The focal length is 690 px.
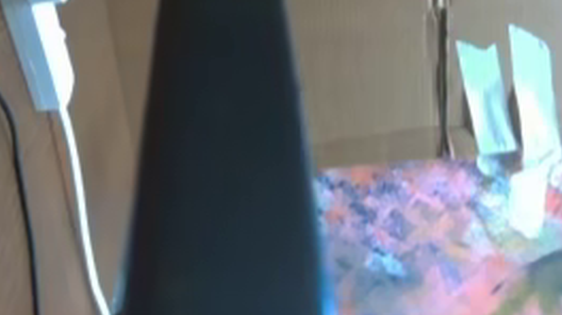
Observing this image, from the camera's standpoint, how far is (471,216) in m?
1.104

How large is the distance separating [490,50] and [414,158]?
7.24 inches

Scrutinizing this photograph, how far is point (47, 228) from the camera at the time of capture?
1.828 ft

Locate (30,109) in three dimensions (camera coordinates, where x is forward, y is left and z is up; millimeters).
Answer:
(538, 203, 38)

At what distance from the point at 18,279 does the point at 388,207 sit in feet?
2.289

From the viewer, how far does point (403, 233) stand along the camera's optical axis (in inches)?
43.68

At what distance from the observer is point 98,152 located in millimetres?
758

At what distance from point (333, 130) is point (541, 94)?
0.942ft

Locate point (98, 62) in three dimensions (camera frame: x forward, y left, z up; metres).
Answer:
(0.802, 0.218, 0.113)

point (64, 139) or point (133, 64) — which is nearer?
point (64, 139)

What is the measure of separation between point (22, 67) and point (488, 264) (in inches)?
33.23

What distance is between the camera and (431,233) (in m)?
1.113

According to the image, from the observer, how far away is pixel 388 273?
3.745ft

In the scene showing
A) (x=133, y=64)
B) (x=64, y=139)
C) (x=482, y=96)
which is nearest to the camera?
(x=64, y=139)

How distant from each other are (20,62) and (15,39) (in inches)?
0.82

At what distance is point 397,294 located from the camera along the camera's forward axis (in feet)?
3.815

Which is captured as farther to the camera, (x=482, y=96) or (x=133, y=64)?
(x=482, y=96)

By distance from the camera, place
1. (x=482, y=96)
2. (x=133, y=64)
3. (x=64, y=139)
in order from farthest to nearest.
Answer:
(x=482, y=96) → (x=133, y=64) → (x=64, y=139)

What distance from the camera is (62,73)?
56.1cm

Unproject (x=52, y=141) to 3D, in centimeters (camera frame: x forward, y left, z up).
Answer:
(58.4, 20.0, 1.3)

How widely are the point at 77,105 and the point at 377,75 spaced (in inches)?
17.75

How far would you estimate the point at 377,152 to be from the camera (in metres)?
1.034
